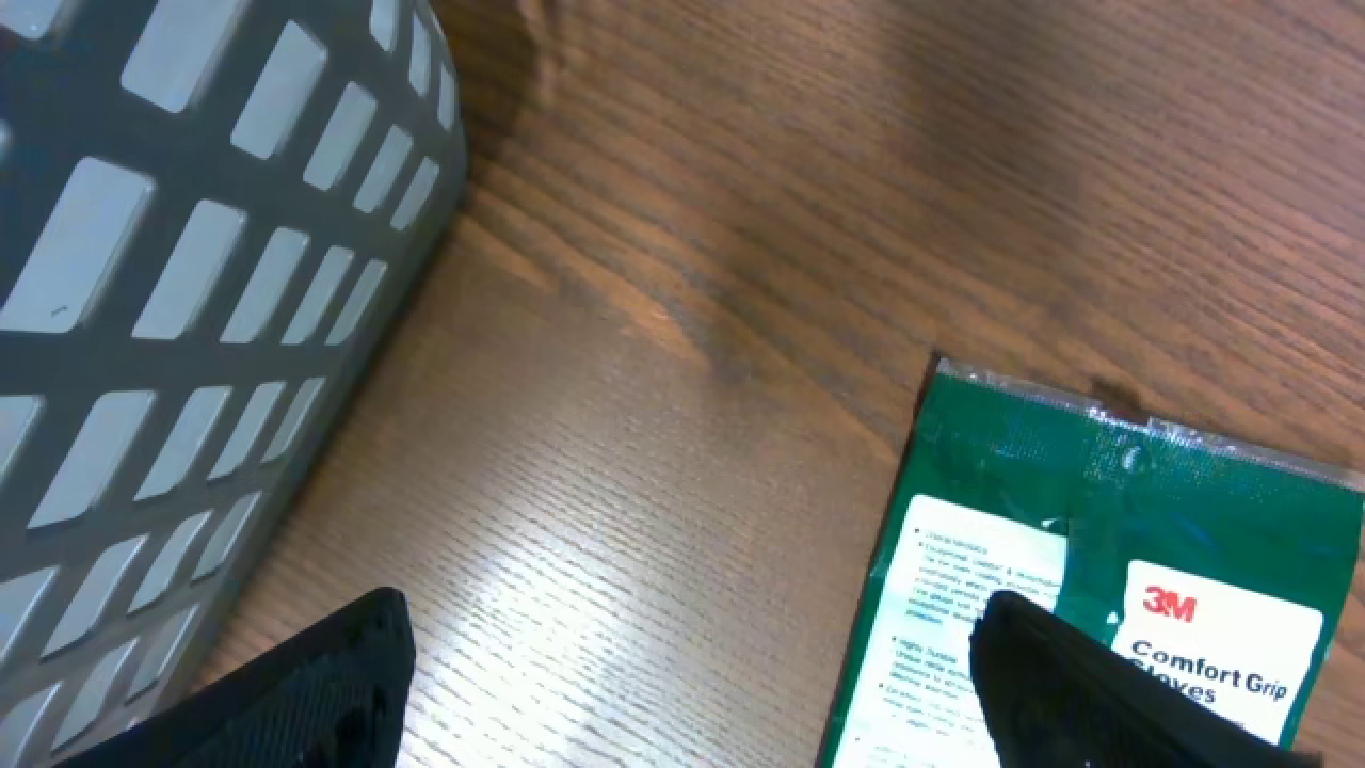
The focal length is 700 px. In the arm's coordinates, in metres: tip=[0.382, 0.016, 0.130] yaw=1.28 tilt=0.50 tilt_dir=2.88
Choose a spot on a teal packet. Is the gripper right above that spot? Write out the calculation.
Teal packet: pixel (1167, 532)
Spot straight below the gripper: (690, 504)
Gap right in the image: about 0.150 m
Gap up in the image: about -0.005 m
Image right, in the arm's axes = (cos(yaw), sin(yaw)) = (cos(1.28), sin(1.28)) = (0.287, 0.958)
Image up, in the arm's axes = (-sin(yaw), cos(yaw)) = (-0.958, 0.287)
Move = gap right * image right + gap up * image up = 0.150 * (0.287, 0.958) + (-0.005) * (-0.958, 0.287) = (0.048, 0.142) m
New position = tip + move = (0.382, 0.016) + (0.048, 0.142) = (0.430, 0.158) m
Length of the move = sqrt(0.048^2 + 0.142^2) = 0.150 m
Lined up (within 0.02 m)? 0.150 >= 0.02, so no
